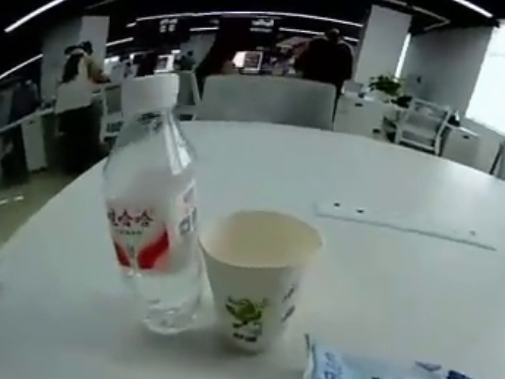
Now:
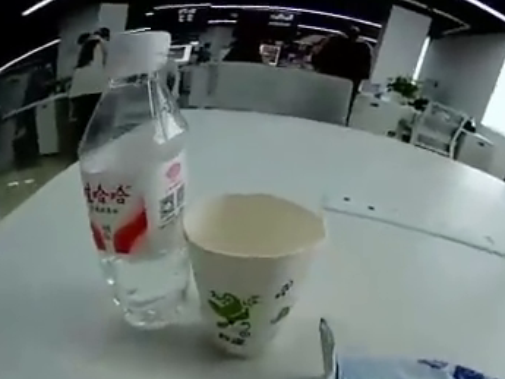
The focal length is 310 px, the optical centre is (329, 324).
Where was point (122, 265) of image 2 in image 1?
[142, 279]
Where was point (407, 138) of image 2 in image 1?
[392, 135]
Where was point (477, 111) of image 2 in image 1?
[461, 105]
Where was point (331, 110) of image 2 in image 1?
[316, 114]
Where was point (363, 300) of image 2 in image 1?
[358, 298]
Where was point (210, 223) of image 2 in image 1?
[223, 239]
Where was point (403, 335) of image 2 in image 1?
[396, 328]
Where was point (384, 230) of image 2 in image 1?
[374, 232]
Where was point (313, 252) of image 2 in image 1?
[314, 260]
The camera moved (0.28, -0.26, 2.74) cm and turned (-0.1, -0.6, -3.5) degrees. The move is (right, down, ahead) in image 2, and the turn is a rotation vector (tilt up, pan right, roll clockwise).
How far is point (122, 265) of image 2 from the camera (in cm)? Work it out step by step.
Match in image 1: (142, 279)
Lens distortion: too large to triangulate
Depth by eye ~ 13.9 cm
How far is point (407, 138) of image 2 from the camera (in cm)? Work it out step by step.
Match in image 1: (392, 135)
Lens distortion: too large to triangulate
Depth by eye ~ 265.8 cm
